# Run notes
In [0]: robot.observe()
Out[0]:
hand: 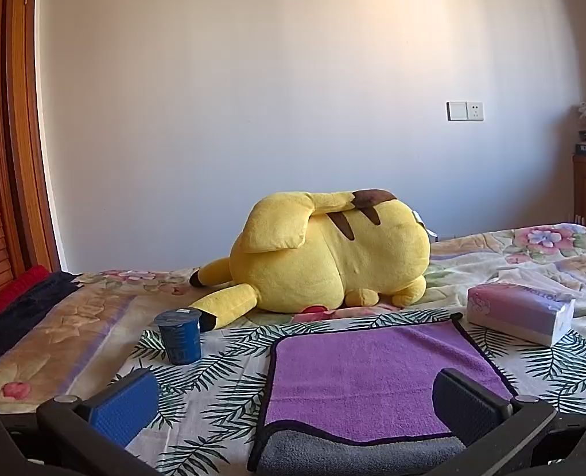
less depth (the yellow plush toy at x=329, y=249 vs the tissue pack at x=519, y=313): The tissue pack
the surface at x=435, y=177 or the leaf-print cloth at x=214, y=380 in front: The leaf-print cloth at x=214, y=380
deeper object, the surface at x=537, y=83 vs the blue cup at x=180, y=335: The surface at x=537, y=83
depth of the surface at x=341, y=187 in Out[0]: 69.6 in
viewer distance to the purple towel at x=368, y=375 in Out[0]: 19.3 in
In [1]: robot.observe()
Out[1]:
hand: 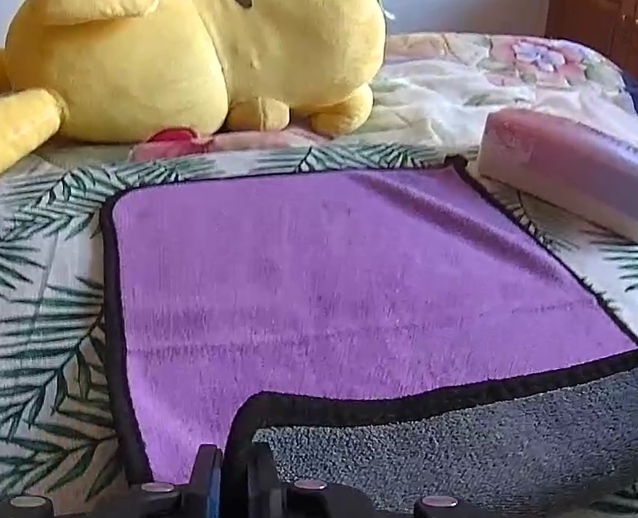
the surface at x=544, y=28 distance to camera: 69.7 in
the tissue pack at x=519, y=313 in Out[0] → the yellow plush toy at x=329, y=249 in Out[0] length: 14.1 in
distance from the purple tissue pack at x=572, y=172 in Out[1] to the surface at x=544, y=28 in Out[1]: 63.3 in
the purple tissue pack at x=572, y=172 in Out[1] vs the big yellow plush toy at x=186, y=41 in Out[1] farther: The big yellow plush toy
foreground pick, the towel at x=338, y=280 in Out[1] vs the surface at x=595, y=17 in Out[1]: The towel at x=338, y=280 in Out[1]
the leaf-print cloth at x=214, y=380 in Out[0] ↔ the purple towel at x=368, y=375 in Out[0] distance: 7.6 in
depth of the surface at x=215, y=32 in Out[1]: 20.6 in
